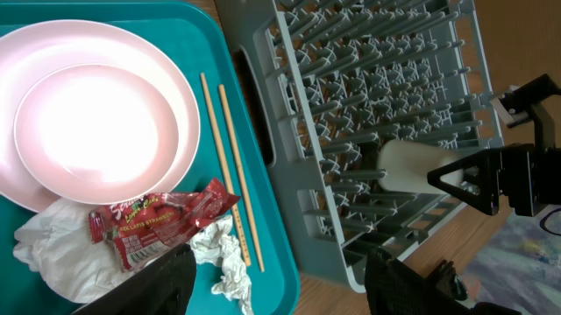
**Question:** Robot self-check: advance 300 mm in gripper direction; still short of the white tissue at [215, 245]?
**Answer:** nope

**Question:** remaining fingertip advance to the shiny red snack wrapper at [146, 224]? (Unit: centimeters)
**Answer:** 13.7 cm

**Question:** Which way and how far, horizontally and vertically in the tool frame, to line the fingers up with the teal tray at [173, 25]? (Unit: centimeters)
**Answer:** 12.4 cm to the left; 6.6 cm up

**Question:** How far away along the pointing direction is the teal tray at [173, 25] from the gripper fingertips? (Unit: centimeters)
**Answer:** 29.0 cm

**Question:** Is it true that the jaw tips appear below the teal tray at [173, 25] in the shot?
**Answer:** yep

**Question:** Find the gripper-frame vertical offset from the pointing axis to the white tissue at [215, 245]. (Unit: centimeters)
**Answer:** 14.6 cm down

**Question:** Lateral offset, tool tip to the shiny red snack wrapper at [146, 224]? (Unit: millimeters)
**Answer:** 124 mm to the left

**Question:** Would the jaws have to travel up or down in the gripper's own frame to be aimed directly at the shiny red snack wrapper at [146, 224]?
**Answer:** down

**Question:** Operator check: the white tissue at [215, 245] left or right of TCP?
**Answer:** left

